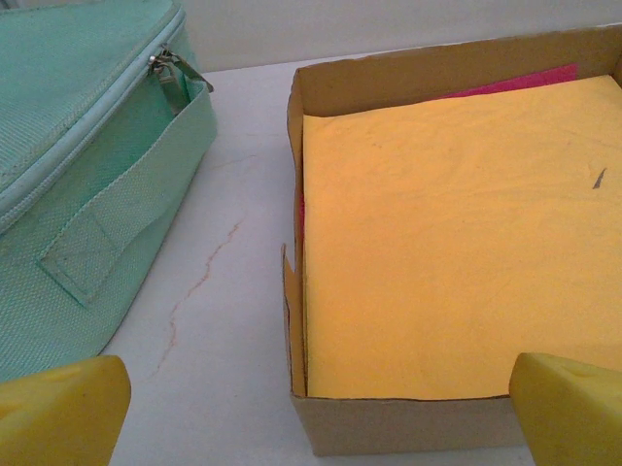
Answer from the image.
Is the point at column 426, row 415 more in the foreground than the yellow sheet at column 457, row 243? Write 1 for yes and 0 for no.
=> 1
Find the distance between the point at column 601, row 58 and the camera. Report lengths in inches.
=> around 9in
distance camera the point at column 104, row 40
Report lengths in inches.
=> around 9in
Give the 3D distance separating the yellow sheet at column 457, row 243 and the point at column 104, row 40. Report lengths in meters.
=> around 0.23m
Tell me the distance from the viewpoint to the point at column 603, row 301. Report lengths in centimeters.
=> around 15cm
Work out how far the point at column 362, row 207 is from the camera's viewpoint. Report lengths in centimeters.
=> around 20cm
